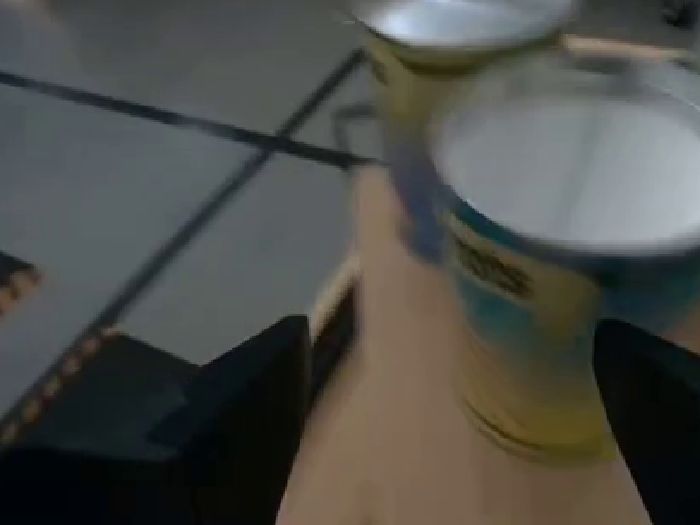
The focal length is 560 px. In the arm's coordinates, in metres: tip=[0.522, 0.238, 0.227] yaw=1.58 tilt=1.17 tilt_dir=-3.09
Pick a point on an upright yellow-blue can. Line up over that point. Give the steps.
Upright yellow-blue can: at (582, 265)
Going straight down, the gripper lands at: (476, 511)
Offset right in the picture ≈ 0.023 m
Offset up in the picture ≈ 0.010 m
Picture right, in the arm's axes = (cos(yaw), sin(yaw)) = (cos(1.58), sin(1.58)) = (-0.009, 1.000)
Picture up, in the arm's axes = (-sin(yaw), cos(yaw)) = (-1.000, -0.009)
Move = offset right · picture right + offset up · picture up = 0.023 · (-0.009, 1.000) + 0.010 · (-1.000, -0.009) = (-0.010, 0.023) m
Target = tip + move = (0.522, 0.238) + (-0.010, 0.023) = (0.512, 0.261) m
Length of the move = √((-0.010)² + 0.023²) = 0.025 m
Lined up already (within 0.02 m)? 0.025 ≥ 0.02, so no
